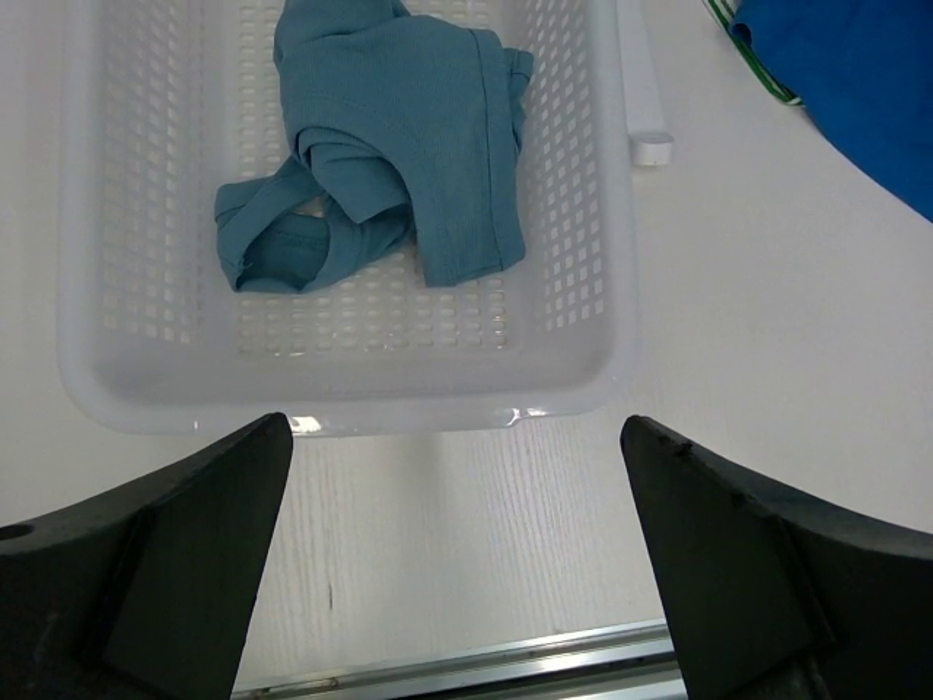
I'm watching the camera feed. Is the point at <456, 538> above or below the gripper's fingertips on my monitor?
Below
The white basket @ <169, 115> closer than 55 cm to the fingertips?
Yes
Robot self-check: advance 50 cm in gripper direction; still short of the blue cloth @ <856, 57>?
No
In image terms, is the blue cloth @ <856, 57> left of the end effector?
No
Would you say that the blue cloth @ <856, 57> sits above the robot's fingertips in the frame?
Yes
